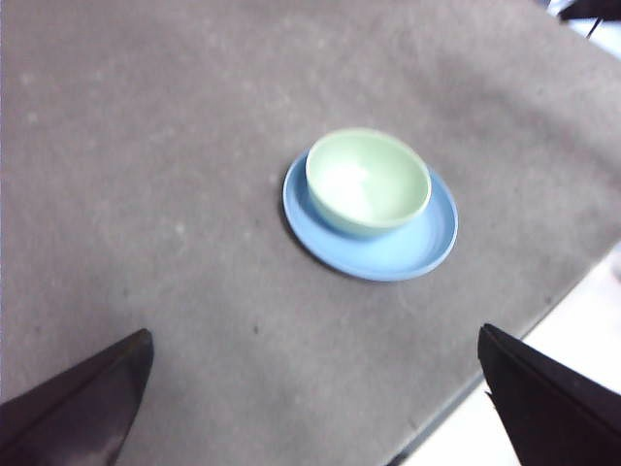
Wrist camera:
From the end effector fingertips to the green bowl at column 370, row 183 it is 0.431 metres.
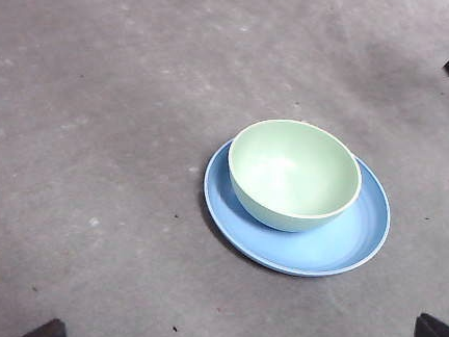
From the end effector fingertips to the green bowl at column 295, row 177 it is 0.429 metres.
